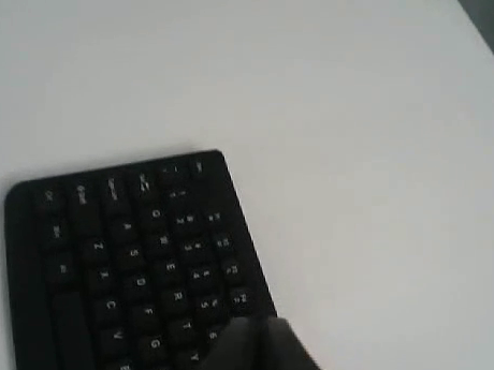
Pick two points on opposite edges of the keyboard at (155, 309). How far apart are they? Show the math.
True size ≈ 14.5 cm
Edges: (13, 334), (268, 291)
Size in the image = √((268 − 13)² + (334 − 291)²) = 259 px
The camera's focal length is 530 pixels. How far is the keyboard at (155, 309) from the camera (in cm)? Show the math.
Depth = focal length × true size ÷ size in the image = 530 × 14.5 ÷ 259 = 29.7 cm
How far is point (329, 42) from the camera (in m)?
0.446
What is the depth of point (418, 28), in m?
0.474
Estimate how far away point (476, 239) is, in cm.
38.5
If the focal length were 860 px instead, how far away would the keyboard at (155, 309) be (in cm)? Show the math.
Depth = focal length × true size ÷ size in the image = 860 × 14.5 ÷ 259 = 48.1 cm
